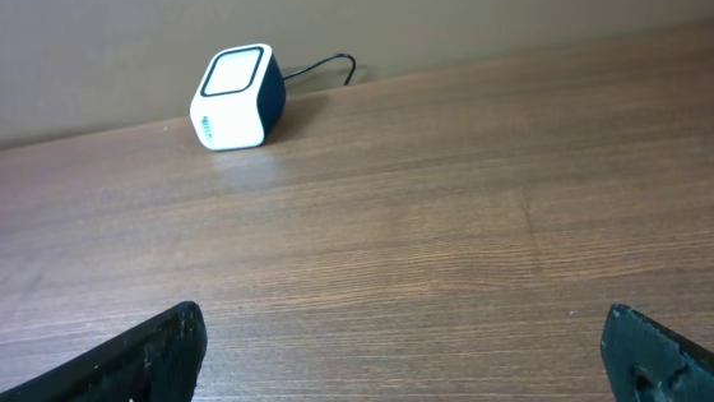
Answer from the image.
### How far is the white barcode scanner from me, looking through this camera (metres)?
0.475 m

### Whether the white barcode scanner is to the gripper's right. (Y/N)
N

